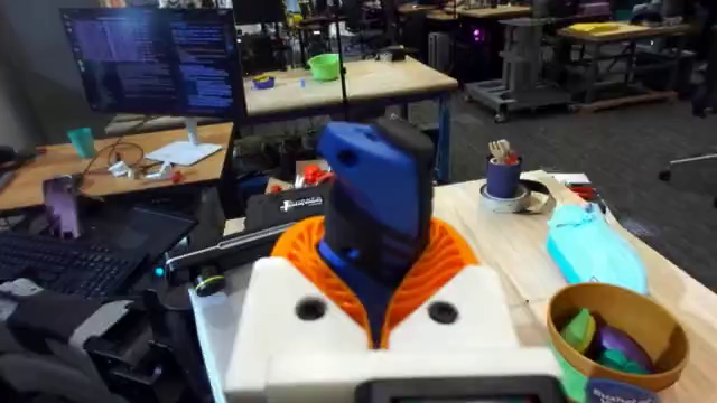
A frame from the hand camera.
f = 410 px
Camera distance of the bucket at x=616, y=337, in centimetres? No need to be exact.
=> About 48cm from the camera.
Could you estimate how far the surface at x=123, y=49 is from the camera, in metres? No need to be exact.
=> Depth: 1.41m.
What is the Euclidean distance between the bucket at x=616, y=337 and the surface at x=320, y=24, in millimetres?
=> Looks like 4312mm.
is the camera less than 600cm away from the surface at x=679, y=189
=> yes
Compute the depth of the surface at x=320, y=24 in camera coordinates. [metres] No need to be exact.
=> 4.25m or so.
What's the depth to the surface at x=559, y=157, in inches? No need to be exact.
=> 115in or so.
